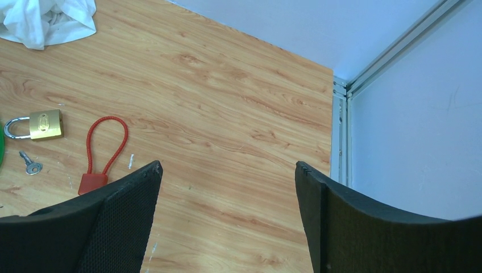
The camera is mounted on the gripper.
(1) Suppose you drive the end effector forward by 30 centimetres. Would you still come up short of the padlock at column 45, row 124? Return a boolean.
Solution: false
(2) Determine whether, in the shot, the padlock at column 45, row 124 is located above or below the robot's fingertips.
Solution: above
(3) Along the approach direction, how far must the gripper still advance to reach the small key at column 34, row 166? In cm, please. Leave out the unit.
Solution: 12
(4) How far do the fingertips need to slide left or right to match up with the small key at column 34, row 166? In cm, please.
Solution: left 30
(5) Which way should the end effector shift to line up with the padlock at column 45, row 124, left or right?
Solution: left
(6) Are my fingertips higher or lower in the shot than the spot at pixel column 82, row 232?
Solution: higher
